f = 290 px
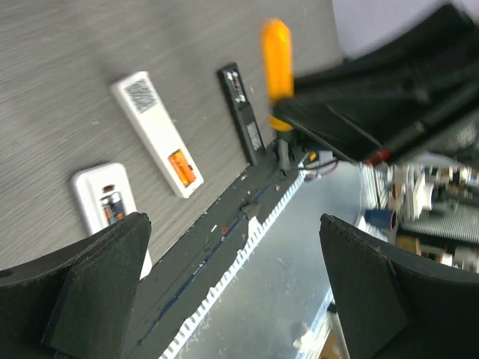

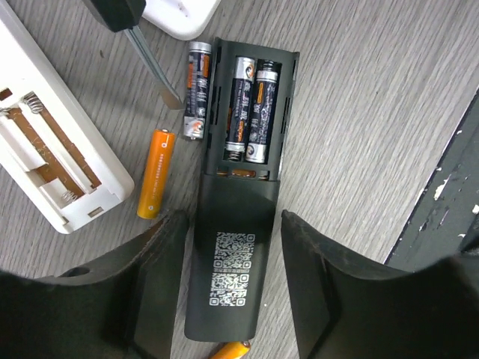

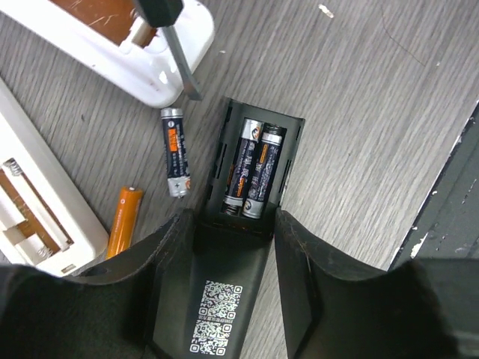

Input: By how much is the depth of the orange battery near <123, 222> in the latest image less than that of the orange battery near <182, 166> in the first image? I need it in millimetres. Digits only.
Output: 205
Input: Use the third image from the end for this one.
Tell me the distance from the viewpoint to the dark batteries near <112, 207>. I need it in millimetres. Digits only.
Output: 288
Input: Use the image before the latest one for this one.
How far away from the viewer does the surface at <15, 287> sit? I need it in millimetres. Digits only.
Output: 40
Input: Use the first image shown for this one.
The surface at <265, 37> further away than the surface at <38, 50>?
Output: no
